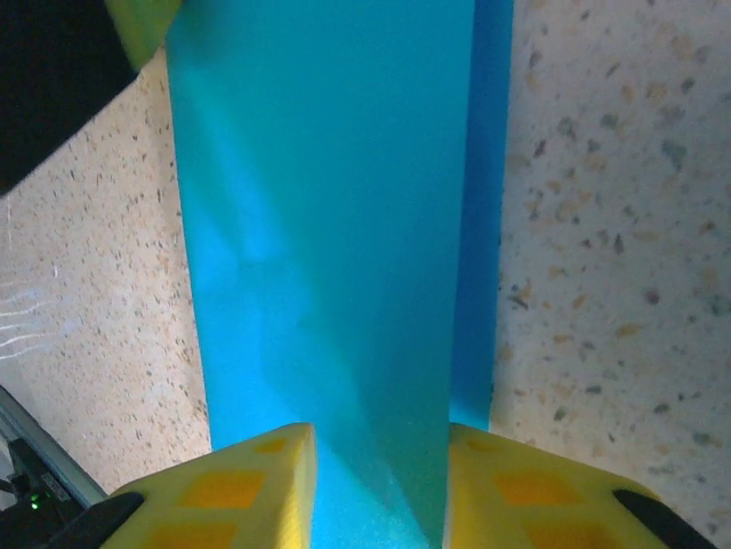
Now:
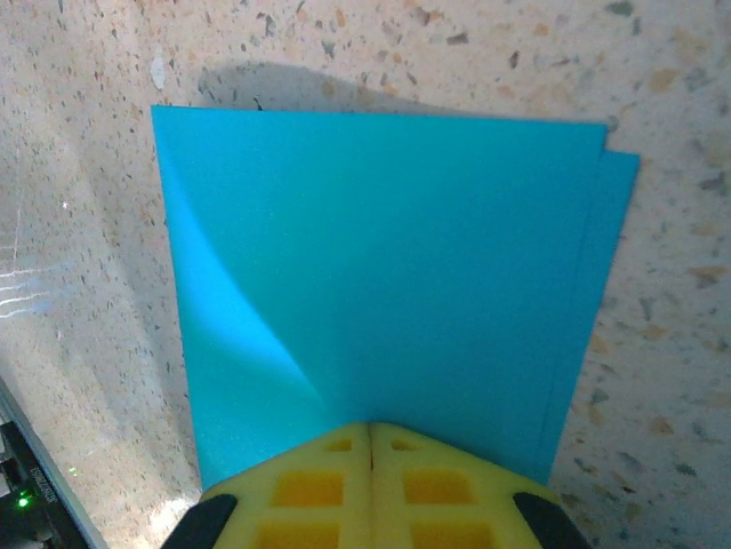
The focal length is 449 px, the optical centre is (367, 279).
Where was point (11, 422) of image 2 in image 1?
[20, 439]
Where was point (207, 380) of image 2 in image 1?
[195, 159]
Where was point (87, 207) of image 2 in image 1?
hidden
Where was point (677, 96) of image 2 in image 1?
out of view
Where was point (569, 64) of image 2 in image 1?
out of view
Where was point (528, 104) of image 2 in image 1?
out of view
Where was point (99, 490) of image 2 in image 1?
[110, 440]
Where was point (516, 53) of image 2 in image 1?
out of view
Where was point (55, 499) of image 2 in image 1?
[68, 497]
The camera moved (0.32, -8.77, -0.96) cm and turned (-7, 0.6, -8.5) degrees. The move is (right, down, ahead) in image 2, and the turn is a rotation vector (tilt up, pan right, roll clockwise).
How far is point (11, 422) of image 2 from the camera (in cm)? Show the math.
In image 1: (20, 439)
Lens distortion: small
Corrected for the turn = (20, 439) rotated by (7, -0.6, 8.5) degrees = (7, 329)
Shift in y = 329 - 422 = -93 px
Pixels from centre = 329 - 279 = 50 px
Depth = (focal length × move down - pixels from centre × move ahead) / shift = (449 × (-8.77) - 50 × (-0.96)) / (-93) = (-3937.73 - (-48)) / (-93) = -3889.73 / (-93) = 41.8 cm
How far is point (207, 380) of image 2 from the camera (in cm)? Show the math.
In image 1: (195, 159)
Lens distortion: small
Corrected for the turn = (195, 159) rotated by (7, -0.6, 8.5) degrees = (206, 71)
Shift in y = 71 - 380 = -309 px
Pixels from centre = 71 - 279 = -208 px
Depth = (focal length × move down - pixels from centre × move ahead) / shift = (449 × (-8.77) - (-208) × (-0.96)) / (-309) = (-3937.73 - 199.68) / (-309) = -4137.41 / (-309) = 13.4 cm
